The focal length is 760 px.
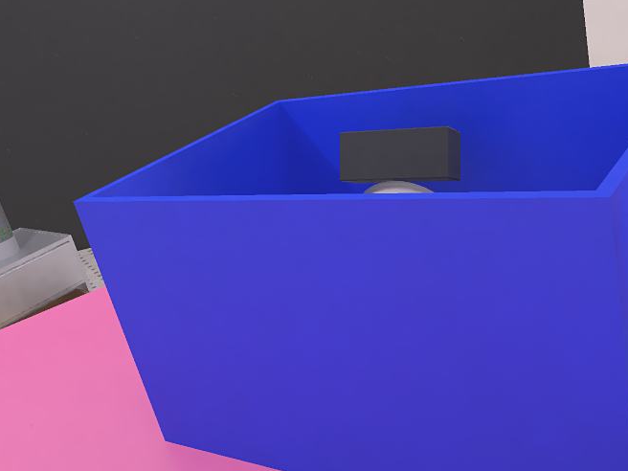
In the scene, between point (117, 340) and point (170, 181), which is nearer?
point (170, 181)

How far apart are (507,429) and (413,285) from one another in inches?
3.03

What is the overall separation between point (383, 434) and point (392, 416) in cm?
1.5

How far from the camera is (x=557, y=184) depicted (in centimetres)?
47.9

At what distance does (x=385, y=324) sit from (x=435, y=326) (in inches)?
1.01

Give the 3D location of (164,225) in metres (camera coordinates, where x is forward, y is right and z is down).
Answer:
(0.404, -0.079, -0.005)

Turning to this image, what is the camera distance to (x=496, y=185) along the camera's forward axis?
1.653 ft

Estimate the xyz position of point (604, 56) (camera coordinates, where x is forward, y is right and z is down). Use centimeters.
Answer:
(209.2, 80.1, -49.2)

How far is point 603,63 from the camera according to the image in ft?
6.900

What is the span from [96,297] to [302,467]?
1.347 ft

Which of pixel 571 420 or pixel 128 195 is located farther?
pixel 128 195

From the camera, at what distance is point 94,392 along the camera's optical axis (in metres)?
0.586

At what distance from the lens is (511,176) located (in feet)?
1.623

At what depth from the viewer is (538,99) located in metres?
0.463

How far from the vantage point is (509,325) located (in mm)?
308

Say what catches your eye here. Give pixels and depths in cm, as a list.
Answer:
- box (400, 155): 47.2 cm

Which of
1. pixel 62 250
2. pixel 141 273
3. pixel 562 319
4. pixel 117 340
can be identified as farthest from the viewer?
pixel 62 250

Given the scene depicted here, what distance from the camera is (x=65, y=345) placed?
68.2cm
